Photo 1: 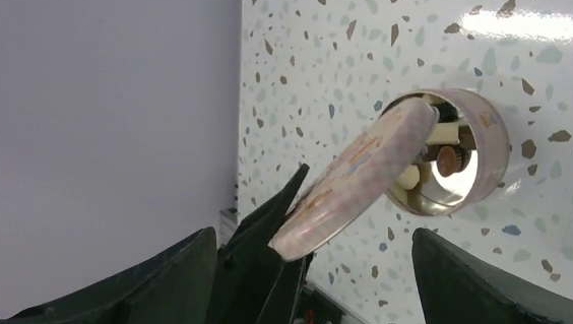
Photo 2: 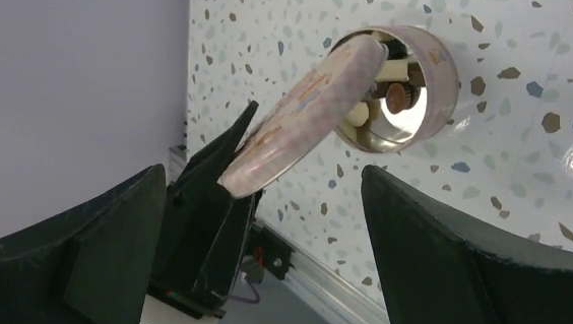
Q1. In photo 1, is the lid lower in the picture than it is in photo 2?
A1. Yes

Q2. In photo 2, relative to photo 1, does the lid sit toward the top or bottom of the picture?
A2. Top

